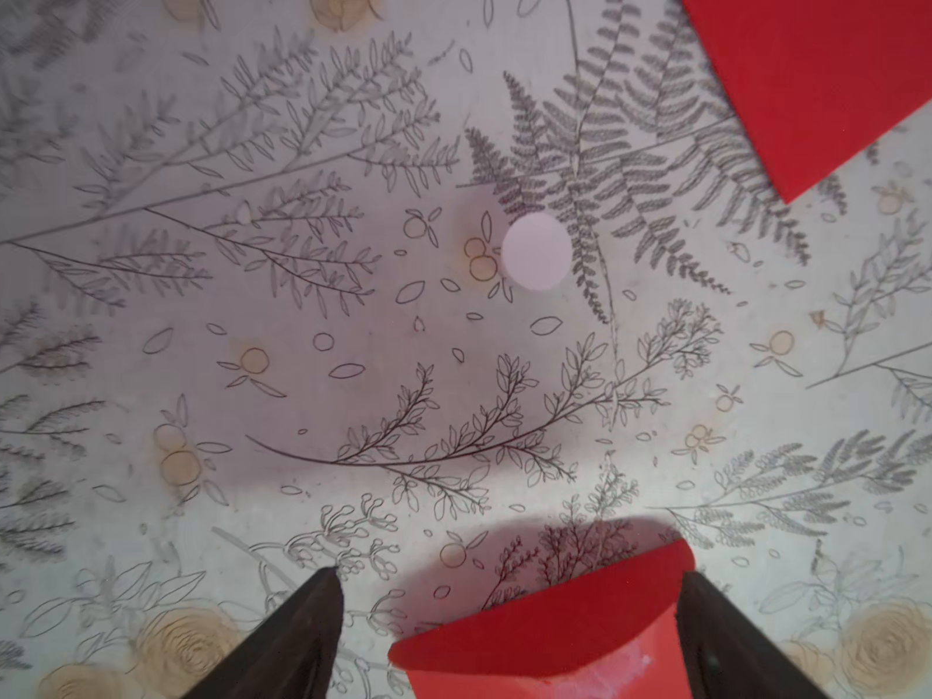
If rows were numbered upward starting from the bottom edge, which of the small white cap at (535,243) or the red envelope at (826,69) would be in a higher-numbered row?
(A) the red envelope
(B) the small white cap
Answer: (A)
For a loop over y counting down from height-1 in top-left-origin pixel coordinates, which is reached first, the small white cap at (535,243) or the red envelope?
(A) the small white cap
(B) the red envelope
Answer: (A)
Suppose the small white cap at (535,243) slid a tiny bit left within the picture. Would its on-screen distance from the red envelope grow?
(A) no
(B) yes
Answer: (B)
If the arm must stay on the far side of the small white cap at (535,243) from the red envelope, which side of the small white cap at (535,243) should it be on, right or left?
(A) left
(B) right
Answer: (A)
